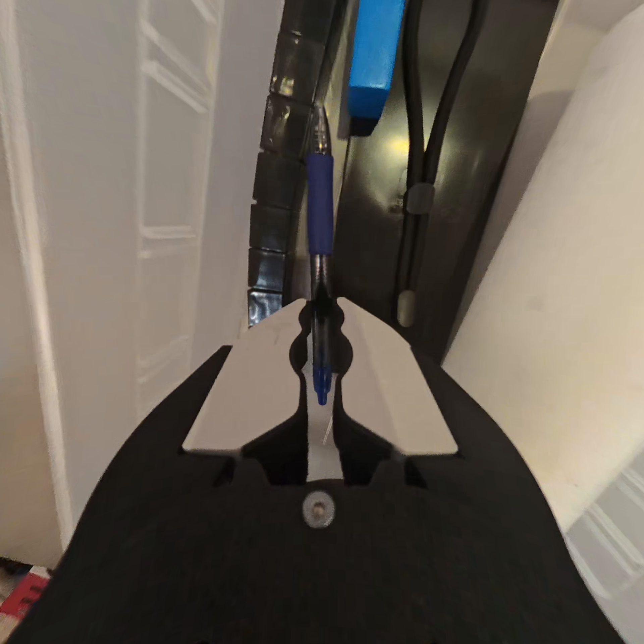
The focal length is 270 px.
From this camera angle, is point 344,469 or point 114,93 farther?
point 344,469

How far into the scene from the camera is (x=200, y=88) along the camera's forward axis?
8.4cm

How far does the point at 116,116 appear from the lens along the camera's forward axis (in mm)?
64

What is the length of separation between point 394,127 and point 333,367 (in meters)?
0.12

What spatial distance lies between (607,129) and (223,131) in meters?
0.12

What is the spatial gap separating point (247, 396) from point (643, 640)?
0.555 ft

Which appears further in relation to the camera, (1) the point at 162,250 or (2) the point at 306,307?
(2) the point at 306,307

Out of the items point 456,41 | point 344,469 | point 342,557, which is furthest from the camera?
point 344,469

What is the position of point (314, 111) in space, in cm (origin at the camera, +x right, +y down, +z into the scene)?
(-0.3, -8.7, 11.2)

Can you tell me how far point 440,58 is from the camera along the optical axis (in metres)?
0.12

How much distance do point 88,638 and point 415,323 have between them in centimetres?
15.0

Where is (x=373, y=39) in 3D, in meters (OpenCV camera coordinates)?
(0.017, -0.097, 0.092)

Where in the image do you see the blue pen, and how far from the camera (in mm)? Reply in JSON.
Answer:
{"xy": [320, 209], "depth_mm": 120}

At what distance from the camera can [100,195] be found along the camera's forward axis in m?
0.07

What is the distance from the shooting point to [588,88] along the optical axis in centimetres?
8.8

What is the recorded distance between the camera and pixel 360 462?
0.238 ft

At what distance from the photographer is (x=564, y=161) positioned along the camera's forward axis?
3.51 inches

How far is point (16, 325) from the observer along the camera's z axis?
0.19 m
